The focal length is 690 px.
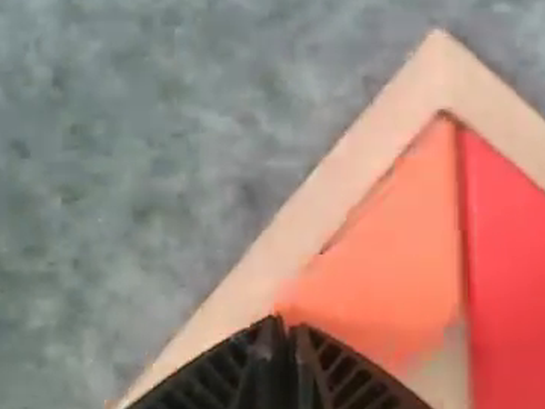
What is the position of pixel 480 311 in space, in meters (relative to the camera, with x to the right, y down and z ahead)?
(0.039, 0.020, 0.127)

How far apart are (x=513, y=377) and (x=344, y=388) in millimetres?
41

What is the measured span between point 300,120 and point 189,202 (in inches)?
1.03

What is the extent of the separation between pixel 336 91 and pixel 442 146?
22mm

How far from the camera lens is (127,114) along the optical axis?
0.131 meters

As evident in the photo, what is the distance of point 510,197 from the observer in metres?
0.124

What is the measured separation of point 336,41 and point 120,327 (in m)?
0.069

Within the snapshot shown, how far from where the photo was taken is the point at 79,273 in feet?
0.443

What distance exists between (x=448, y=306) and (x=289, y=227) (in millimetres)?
34

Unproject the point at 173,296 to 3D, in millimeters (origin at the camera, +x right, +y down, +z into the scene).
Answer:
(-19, 18, 134)

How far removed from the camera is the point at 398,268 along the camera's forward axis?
5.05 inches

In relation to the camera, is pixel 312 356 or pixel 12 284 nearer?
pixel 312 356

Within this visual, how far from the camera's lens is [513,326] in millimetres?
127

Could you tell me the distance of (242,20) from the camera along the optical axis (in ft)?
0.421

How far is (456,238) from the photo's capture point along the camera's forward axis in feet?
0.417

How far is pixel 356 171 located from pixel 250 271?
1.06 inches

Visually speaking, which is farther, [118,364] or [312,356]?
[118,364]

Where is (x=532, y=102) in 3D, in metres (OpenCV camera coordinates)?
(0.048, -0.019, 0.127)

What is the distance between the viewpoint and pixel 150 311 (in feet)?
0.443

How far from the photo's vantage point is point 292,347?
0.398 feet
